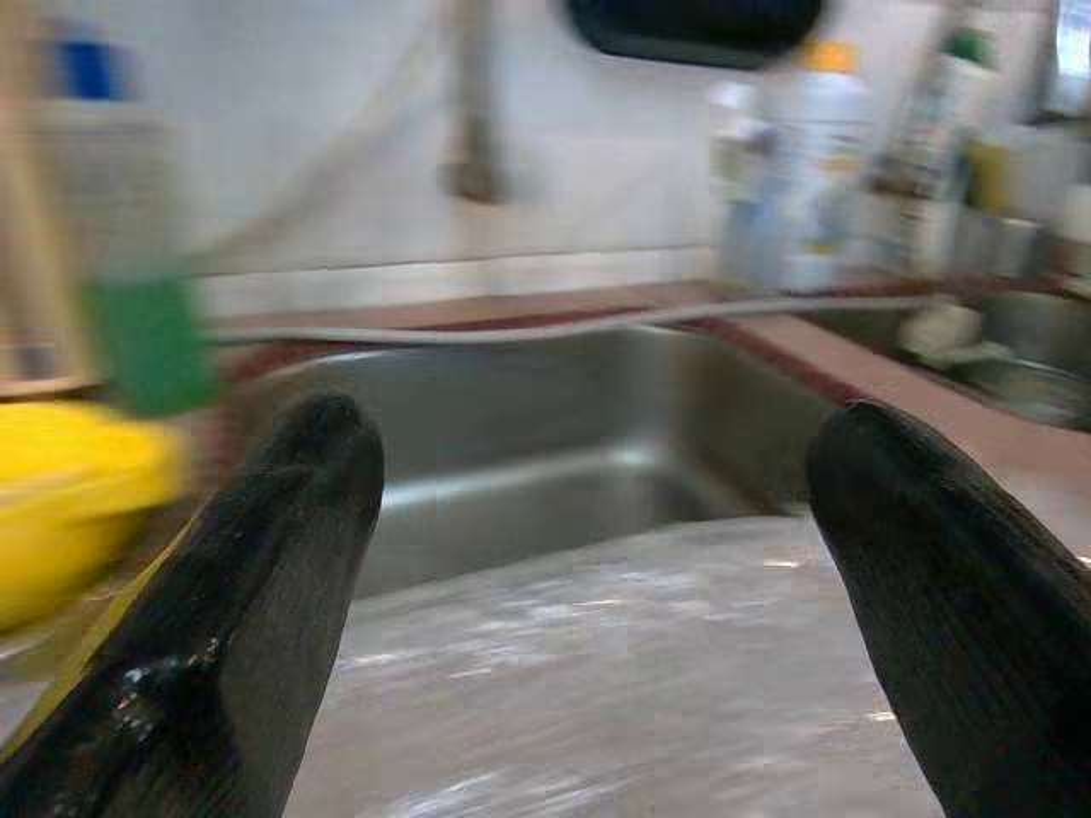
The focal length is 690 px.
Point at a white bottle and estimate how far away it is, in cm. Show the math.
Position in the image: (824, 115)
Endpoints: (818, 289), (825, 40)
Size in pixels = sqrt((825 - 818)^2 + (289 - 40)^2) = 249 px
Physical size ≈ 22.7 cm
Depth = focal length * physical size / size in pixels = 690 * 22.7 / 249 = 62.9 cm
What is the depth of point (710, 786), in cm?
18.7
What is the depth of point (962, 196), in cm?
72.7
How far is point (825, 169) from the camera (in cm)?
63.7
